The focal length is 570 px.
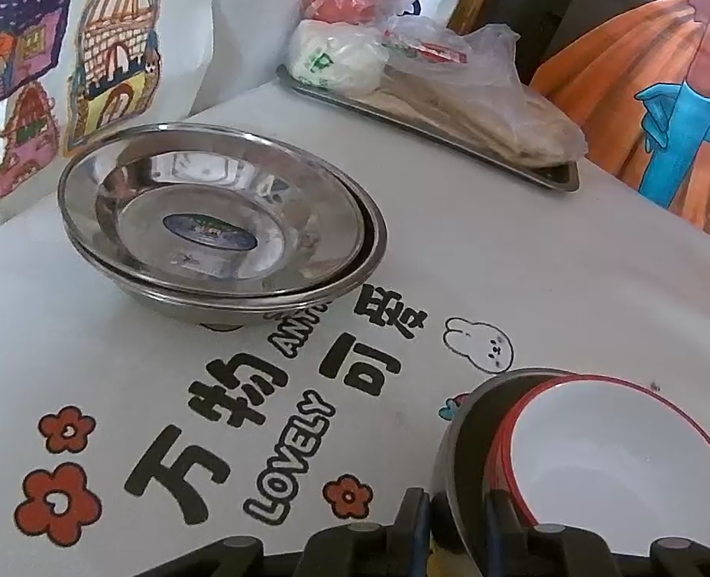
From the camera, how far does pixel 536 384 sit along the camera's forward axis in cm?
19.1

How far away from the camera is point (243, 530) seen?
0.590 ft

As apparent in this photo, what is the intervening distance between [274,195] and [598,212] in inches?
13.19

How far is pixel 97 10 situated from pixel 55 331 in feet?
0.574

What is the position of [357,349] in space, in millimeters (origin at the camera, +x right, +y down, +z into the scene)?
(1, 29, 269)

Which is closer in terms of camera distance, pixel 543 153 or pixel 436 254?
pixel 436 254

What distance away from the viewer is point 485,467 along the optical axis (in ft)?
0.514

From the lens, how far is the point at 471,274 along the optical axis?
0.352m

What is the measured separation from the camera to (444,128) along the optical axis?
0.505 metres

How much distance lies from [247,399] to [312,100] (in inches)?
14.04

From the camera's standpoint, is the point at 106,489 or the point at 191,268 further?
the point at 191,268

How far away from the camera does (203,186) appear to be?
1.048 ft

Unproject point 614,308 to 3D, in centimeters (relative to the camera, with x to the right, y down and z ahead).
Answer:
(18.3, 1.1, 37.6)

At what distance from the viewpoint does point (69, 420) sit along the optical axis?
0.193 m

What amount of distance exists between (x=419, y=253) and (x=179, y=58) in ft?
0.704

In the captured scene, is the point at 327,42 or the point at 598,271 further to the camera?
the point at 327,42

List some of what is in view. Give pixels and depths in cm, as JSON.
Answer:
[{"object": "steel bowl", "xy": [467, 453], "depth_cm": 16.0}, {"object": "white tablecloth", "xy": [73, 377], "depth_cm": 20.9}, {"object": "steel tray", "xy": [440, 132], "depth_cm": 50.1}]

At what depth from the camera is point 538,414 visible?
0.174m
